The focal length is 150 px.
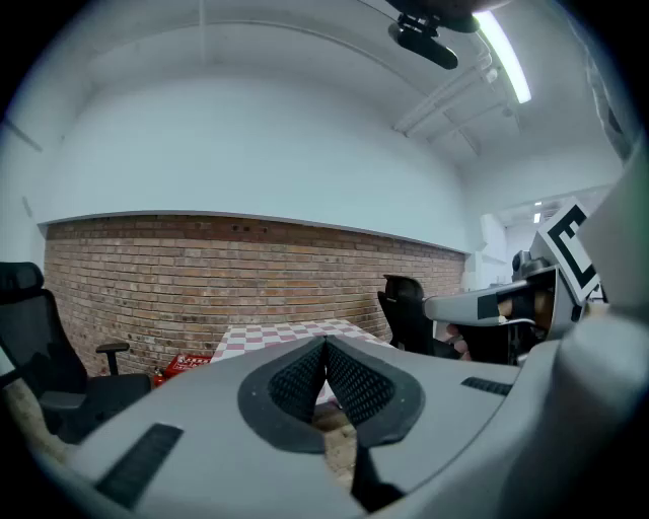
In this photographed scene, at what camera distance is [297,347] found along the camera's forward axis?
0.091m

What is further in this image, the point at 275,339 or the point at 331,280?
the point at 331,280

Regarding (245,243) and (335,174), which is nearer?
(245,243)

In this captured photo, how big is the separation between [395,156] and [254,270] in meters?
1.723

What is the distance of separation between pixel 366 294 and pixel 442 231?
133.2cm

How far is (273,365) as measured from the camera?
6.7cm

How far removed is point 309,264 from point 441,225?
5.600ft

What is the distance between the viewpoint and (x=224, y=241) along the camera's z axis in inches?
33.87

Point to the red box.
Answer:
(187, 364)

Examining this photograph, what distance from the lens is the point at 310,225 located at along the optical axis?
108.6 centimetres

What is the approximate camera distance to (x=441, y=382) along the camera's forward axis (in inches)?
1.75

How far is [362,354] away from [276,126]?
4.435 feet

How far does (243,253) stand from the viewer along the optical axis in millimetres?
902

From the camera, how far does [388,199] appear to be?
1.239 m

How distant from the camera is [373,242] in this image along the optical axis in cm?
129.8

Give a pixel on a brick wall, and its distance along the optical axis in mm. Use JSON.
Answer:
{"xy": [254, 273], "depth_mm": 918}

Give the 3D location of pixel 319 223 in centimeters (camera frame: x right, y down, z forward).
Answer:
(-2.6, -23.9, 98.7)

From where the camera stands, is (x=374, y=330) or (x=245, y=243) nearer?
(x=245, y=243)

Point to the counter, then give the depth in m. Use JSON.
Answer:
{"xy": [288, 331], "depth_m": 0.835}

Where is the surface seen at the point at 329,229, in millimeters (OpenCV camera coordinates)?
(38, -229, 1139)
